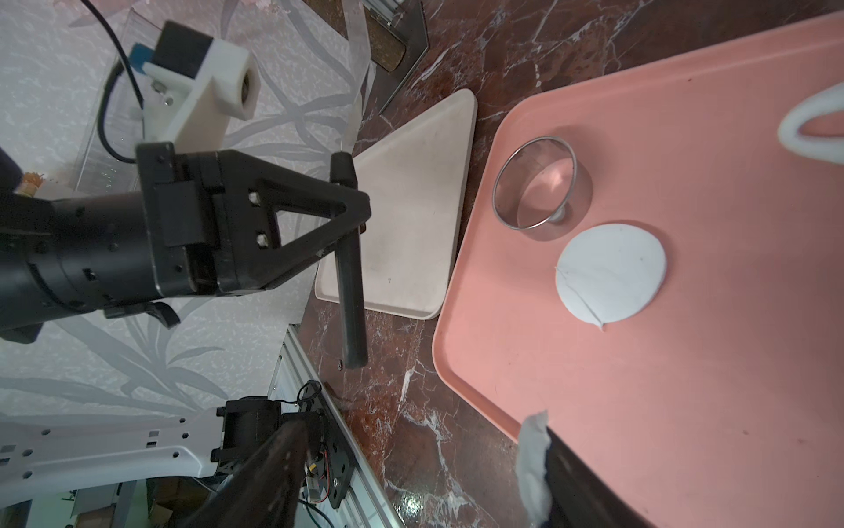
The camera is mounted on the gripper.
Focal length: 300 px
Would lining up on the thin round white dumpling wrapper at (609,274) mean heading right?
Yes.
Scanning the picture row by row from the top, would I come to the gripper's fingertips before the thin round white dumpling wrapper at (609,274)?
No.
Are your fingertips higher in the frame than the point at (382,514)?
Yes.
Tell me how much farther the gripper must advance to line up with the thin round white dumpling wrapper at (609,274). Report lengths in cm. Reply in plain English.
Moving straight along its axis, the tool tip reaches the level of the thin round white dumpling wrapper at (609,274) after 11.7 cm.
